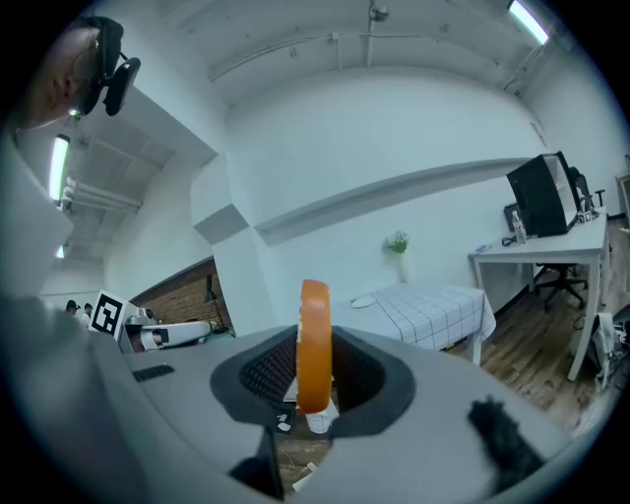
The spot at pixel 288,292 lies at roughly 1.11 m from the camera.
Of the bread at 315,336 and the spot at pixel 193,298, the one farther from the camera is the spot at pixel 193,298.
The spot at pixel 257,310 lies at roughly 0.94 m from the camera.
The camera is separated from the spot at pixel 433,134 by 0.83 m.
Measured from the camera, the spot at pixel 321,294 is 0.11 m away.
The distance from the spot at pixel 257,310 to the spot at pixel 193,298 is 0.95 m.
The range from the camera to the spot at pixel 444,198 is 0.95 m.
